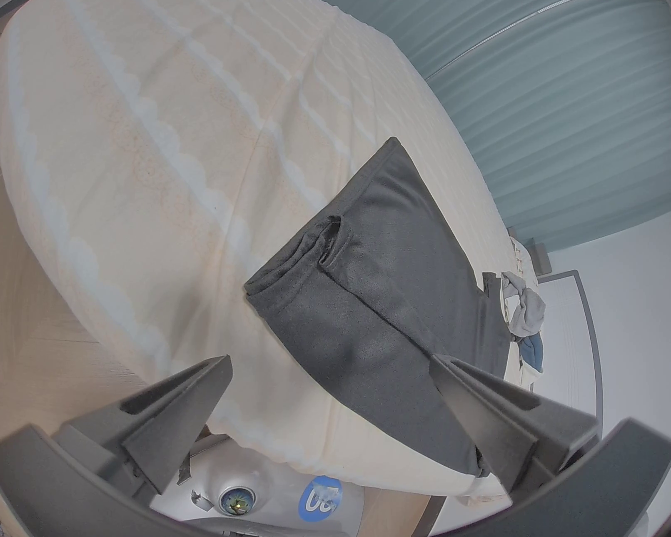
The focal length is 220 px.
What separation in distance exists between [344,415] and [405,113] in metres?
0.519

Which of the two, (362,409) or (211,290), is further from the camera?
(362,409)

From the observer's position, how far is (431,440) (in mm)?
201

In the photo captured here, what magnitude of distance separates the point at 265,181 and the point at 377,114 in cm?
26.3

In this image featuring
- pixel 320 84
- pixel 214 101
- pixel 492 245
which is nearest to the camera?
pixel 214 101

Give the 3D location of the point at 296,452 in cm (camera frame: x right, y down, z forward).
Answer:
(-2.4, 12.2, 11.7)

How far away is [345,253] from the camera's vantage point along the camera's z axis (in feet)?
0.541

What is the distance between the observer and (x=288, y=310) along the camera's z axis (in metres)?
0.127

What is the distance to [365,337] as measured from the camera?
6.38 inches

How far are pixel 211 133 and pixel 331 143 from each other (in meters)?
0.119

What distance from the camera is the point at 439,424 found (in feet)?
0.703

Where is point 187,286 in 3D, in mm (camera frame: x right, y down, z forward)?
(-76, 10, 97)

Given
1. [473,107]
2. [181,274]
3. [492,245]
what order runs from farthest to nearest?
[473,107] → [492,245] → [181,274]

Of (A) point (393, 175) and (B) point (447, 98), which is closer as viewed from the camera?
(A) point (393, 175)

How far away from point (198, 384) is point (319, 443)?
10.9cm

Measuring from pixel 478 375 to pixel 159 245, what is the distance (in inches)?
6.03

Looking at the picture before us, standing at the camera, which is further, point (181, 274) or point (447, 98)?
point (447, 98)

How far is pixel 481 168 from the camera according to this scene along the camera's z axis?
4.282 feet

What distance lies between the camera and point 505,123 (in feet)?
3.331

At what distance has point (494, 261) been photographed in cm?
60.8

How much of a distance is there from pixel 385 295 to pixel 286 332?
9.6 cm

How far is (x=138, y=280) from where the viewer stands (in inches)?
3.21

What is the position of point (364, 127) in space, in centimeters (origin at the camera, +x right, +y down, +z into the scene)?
(4.0, -18.4, 24.8)
